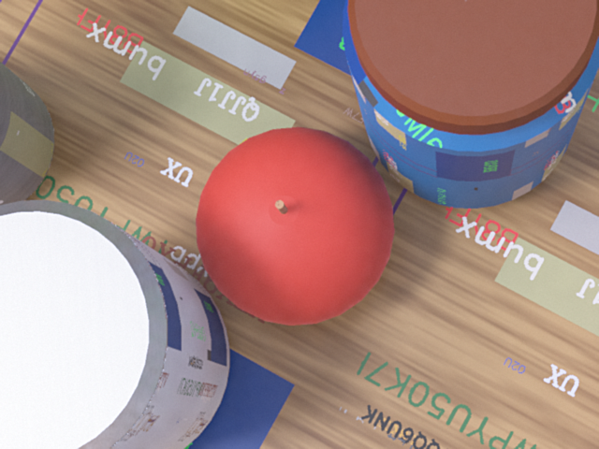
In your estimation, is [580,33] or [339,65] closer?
[580,33]

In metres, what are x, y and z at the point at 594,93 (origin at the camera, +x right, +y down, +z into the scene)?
(0.101, -0.045, 0.457)

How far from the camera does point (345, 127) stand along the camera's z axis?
465mm

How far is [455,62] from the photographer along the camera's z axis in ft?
1.134

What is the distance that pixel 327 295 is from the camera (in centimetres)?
41.0

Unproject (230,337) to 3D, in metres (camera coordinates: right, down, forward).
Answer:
(-0.024, 0.039, 0.458)

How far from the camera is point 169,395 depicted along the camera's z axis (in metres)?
0.370

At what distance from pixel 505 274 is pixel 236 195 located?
0.334ft

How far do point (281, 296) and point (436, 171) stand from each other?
0.061 metres

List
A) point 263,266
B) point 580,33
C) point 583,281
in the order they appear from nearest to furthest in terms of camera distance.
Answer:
point 580,33 → point 263,266 → point 583,281

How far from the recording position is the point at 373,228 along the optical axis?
41.1 cm

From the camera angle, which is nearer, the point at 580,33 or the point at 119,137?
the point at 580,33

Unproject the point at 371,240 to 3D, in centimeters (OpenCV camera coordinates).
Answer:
(2.2, 0.5, 41.0)

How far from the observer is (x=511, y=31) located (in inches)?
13.60

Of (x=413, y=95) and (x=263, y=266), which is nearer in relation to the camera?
(x=413, y=95)

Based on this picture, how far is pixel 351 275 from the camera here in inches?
16.13

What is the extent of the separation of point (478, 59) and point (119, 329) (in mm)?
117

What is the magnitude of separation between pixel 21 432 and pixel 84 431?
1.7 cm

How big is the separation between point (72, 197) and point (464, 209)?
13.8 cm

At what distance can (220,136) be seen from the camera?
0.470m

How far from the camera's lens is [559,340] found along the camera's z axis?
0.445 metres

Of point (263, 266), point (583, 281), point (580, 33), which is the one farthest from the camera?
point (583, 281)
